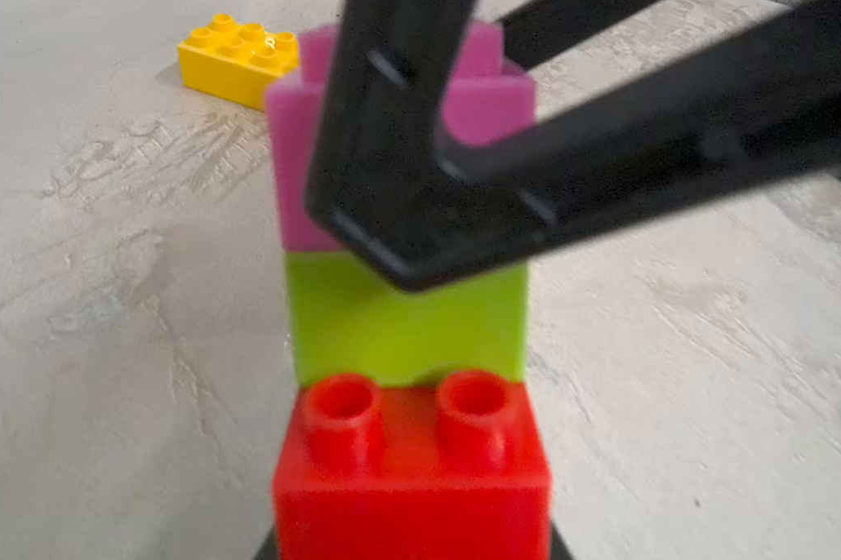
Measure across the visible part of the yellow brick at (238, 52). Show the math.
True size: about 3.4 cm
Edges: (225, 98), (247, 24)
Size in pixels = sqrt((247 - 225)^2 + (98 - 24)^2) = 77 px
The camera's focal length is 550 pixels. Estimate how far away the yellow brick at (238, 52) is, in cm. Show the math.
Distance from the camera = focal length * true size / size in pixels = 550 * 3.4 / 77 = 24.3 cm
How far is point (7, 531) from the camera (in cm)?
11.8
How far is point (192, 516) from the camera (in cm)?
12.4
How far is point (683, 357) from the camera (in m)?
0.17
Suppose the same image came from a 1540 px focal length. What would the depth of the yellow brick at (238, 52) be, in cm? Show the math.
Distance from the camera = focal length * true size / size in pixels = 1540 * 3.4 / 77 = 68.0 cm
